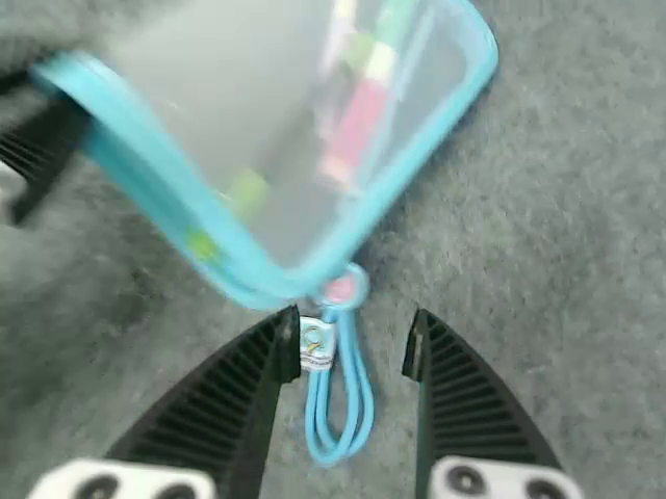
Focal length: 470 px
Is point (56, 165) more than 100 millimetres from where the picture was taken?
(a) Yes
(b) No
(a)

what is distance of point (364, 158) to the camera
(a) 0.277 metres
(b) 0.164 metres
(a)

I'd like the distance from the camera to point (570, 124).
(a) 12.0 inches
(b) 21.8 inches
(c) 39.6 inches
(a)

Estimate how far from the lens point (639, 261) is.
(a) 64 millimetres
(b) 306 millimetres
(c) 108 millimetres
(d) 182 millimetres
(b)

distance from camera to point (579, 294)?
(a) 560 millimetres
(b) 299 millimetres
(b)

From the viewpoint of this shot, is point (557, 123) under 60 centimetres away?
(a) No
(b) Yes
(b)

